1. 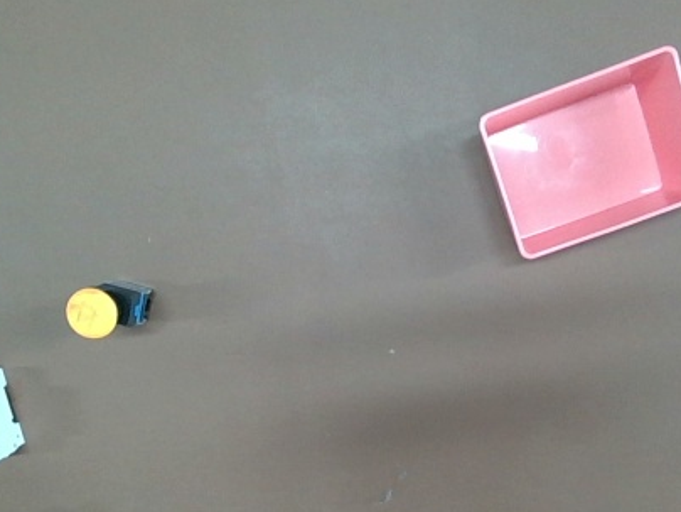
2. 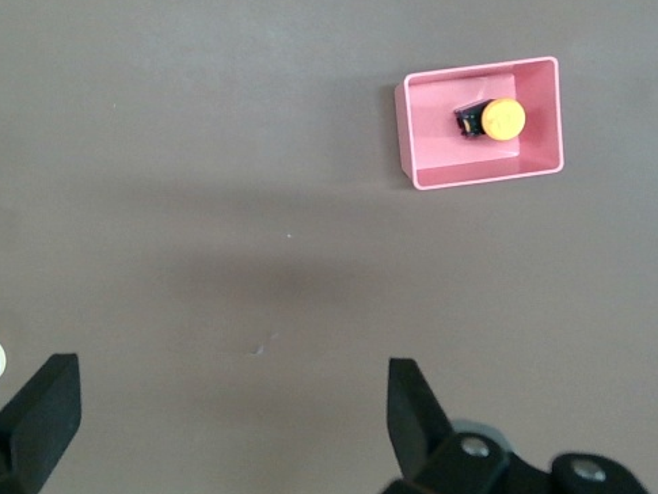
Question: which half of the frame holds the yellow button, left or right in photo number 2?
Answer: right

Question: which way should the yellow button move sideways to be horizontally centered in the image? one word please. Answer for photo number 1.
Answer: right

